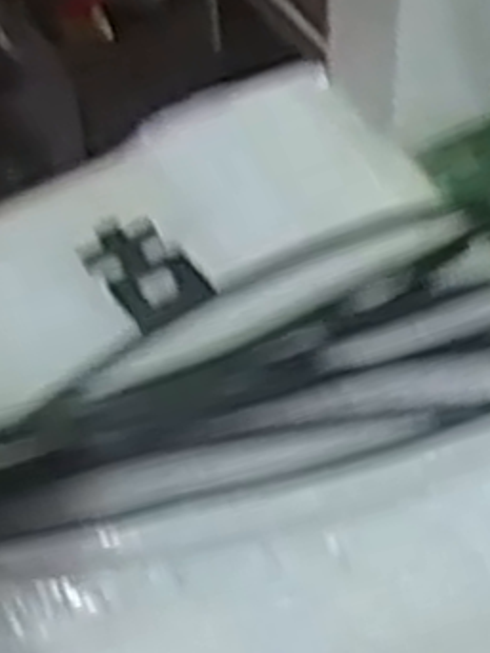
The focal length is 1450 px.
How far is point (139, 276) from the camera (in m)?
0.41
